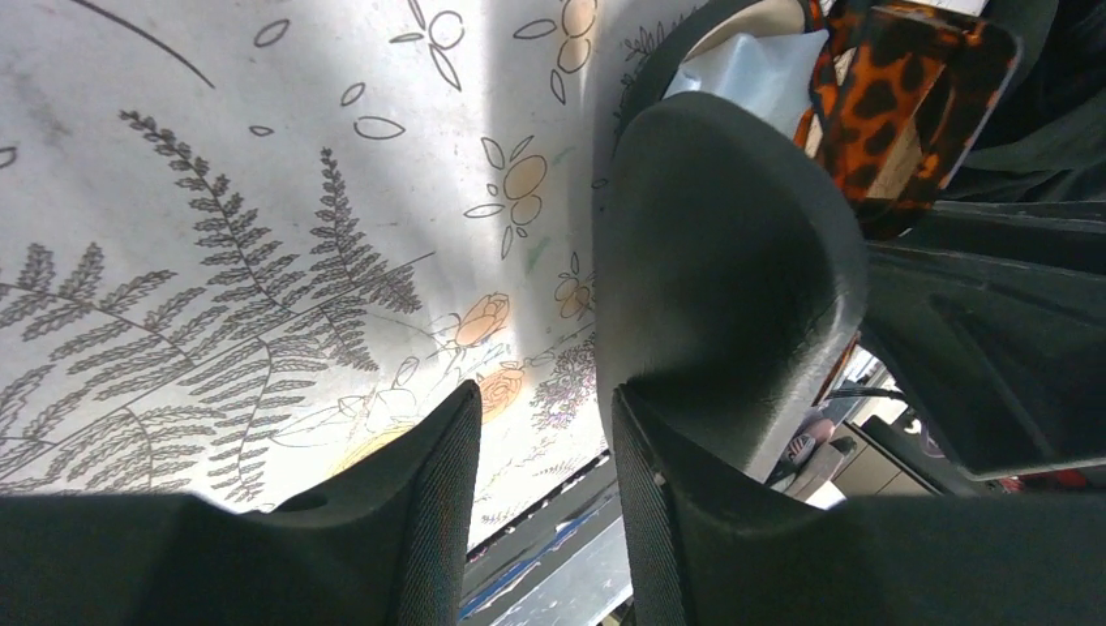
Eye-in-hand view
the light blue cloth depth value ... 14.7 cm
